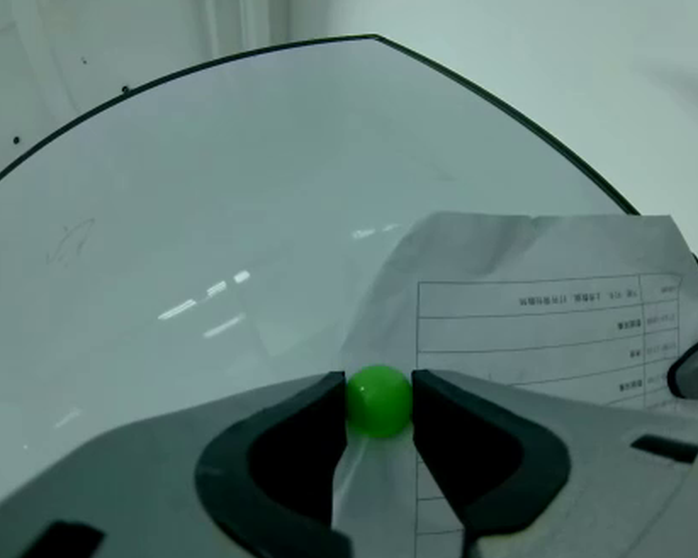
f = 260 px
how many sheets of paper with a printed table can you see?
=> there's just one sheet with a printed table.
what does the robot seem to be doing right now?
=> it seems to be gripping a small green ball between its fingers.
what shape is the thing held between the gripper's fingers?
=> it's round, like a ball.
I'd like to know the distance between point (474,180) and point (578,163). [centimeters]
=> 16
